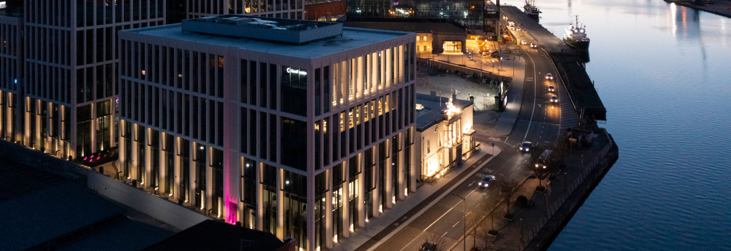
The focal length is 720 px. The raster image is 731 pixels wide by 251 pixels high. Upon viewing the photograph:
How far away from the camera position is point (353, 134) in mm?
77562

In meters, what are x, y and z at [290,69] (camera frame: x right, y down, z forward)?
(-7.42, -5.57, 71.06)

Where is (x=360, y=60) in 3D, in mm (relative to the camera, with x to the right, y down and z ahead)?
(-512, -6993, 76750)

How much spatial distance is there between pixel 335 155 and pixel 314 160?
4208mm

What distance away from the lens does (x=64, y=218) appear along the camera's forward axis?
260ft

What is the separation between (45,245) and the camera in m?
72.5

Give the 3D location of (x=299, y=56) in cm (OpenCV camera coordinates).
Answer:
(-661, -688, 7156)

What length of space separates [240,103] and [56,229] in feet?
77.2

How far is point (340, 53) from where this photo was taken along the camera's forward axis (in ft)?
240

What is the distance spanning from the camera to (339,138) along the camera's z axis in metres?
75.1

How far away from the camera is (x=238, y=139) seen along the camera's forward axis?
254ft

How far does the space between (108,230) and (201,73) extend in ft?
65.1

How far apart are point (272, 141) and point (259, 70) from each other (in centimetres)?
747

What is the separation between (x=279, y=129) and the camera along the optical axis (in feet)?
240

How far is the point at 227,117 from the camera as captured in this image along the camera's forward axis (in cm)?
7800

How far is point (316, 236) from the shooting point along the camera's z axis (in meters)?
75.4

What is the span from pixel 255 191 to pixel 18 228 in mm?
25310

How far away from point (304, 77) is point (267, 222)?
17142 millimetres
